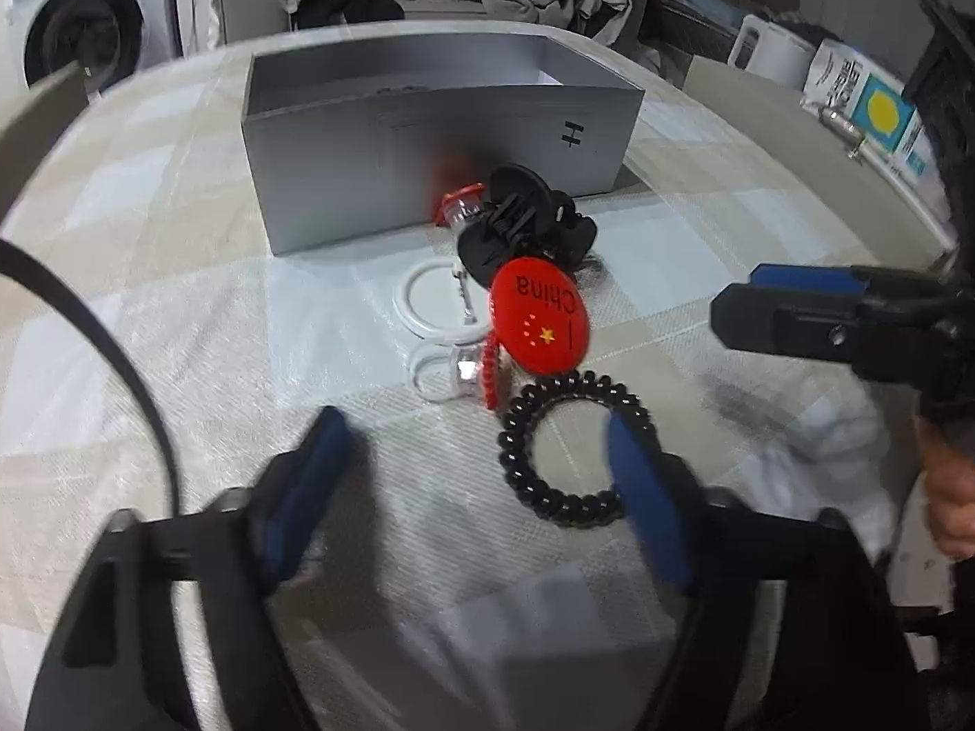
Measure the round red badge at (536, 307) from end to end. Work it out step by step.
True size: about 4.1 cm
Endpoints: (524, 257), (552, 374)
Size in the image = sqrt((552 - 524)^2 + (374 - 257)^2) = 120 px
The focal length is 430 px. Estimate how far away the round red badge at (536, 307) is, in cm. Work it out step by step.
Depth = focal length * true size / size in the image = 430 * 4.1 / 120 = 14.7 cm
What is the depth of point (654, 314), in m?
0.168
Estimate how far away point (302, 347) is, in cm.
14.0
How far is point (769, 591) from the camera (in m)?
0.090
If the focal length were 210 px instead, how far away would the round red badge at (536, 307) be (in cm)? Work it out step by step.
Depth = focal length * true size / size in the image = 210 * 4.1 / 120 = 7.2 cm
